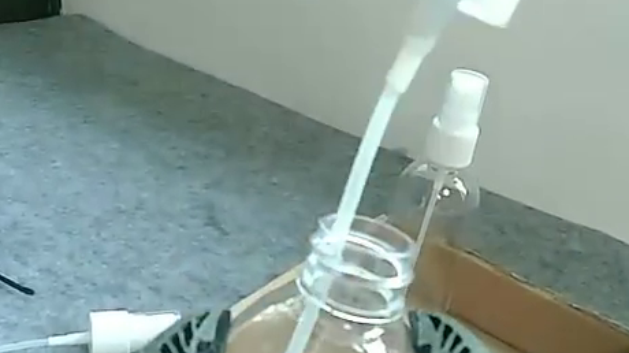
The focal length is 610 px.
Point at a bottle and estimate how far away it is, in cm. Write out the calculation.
Pixel: (432, 204)
Endpoints: (399, 176), (478, 198)
Size in the image = sqrt((478 - 399)^2 + (198 - 176)^2) = 82 px
Physical size: about 4.0 cm
Depth = focal length * physical size / size in the image = 610 * 4.0 / 82 = 29.8 cm
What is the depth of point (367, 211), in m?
0.440
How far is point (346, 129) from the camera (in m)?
0.550
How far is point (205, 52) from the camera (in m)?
0.614
